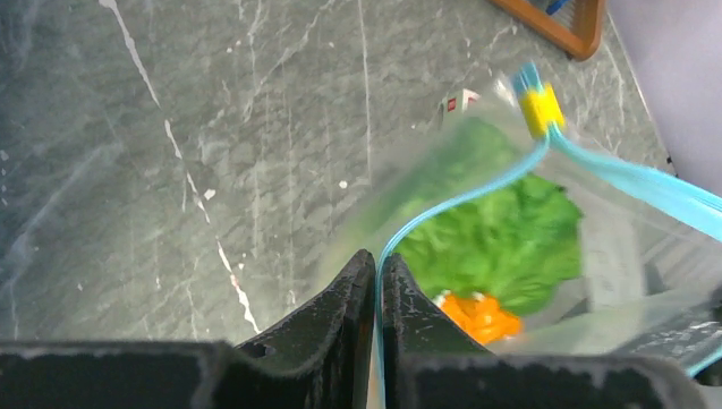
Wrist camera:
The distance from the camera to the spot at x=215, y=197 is 0.39 m.
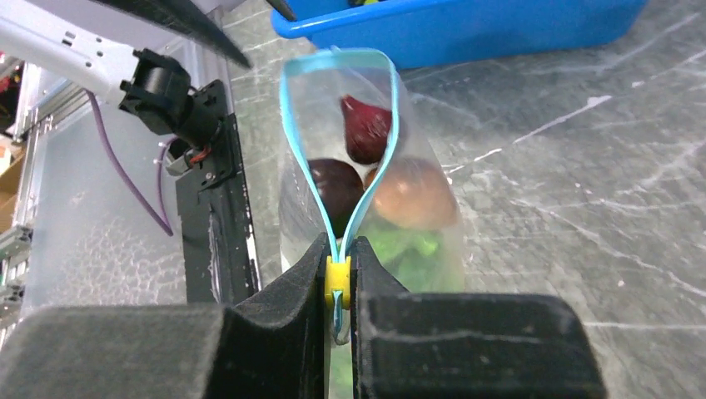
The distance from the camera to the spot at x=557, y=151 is 0.36 m.
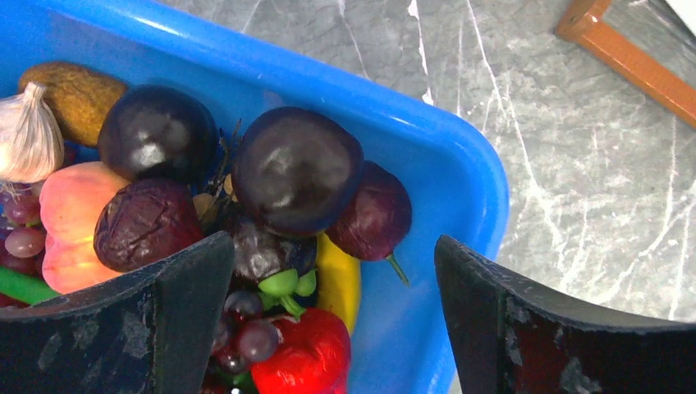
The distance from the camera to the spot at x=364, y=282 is 0.25 m.
